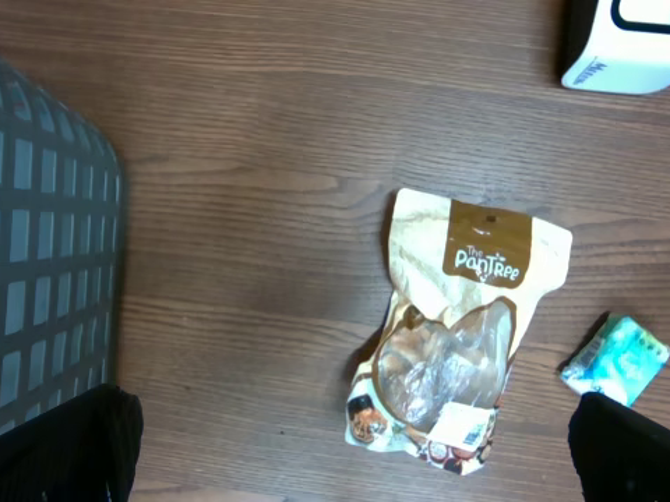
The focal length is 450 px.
the spot at pixel [515, 63] depth from viewpoint	15.3 inches
camera range to the spot at pixel [360, 350]	15.6 inches
camera range to the spot at pixel [441, 229]	14.0 inches
depth of the spot at pixel [77, 438]	3.2 inches
viewer distance to the spot at pixel [187, 95]	15.5 inches
the spot at pixel [564, 268] camera distance	14.4 inches
